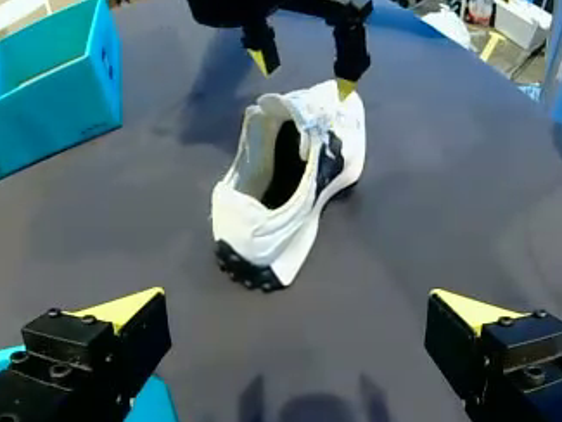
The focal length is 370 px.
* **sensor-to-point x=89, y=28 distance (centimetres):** 69.9
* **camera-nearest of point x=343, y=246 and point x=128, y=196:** point x=343, y=246
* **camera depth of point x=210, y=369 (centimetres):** 32.1
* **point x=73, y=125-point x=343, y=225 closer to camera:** point x=343, y=225
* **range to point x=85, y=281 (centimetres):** 39.0
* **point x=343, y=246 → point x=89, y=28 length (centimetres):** 76.2
